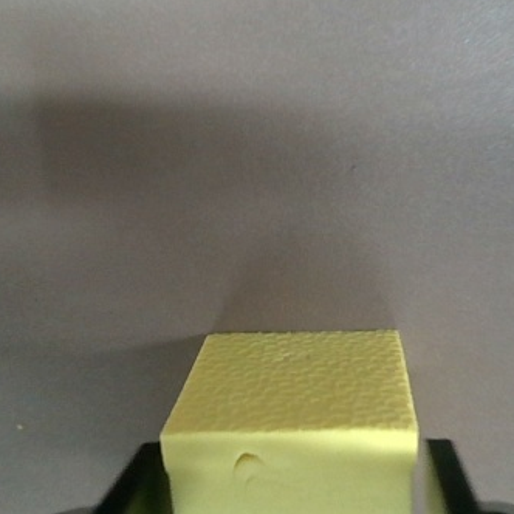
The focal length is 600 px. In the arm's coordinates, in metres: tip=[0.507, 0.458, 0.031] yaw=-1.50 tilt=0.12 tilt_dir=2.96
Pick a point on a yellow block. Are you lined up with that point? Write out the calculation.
Yellow block: pixel (291, 468)
Where the gripper would land: (297, 463)
Error right in the picture ≈ 0.001 m
Error up in the picture ≈ 0.016 m
Picture right, in the arm's axes = (cos(yaw), sin(yaw)) = (cos(-1.50), sin(-1.50)) = (0.071, -0.997)
Picture up, in the arm's axes = (-sin(yaw), cos(yaw)) = (0.997, 0.071)
Move = error right × picture right + error up × picture up = 0.001 × (0.071, -0.997) + 0.016 × (0.997, 0.071) = (0.016, 0.000) m
Target = tip + move = (0.507, 0.458) + (0.016, 0.000) = (0.523, 0.458) m
Distance to move = √(0.016² + 0.000²) = 0.016 m
Lined up (within 0.02 m)? 0.016 < 0.02, so yes
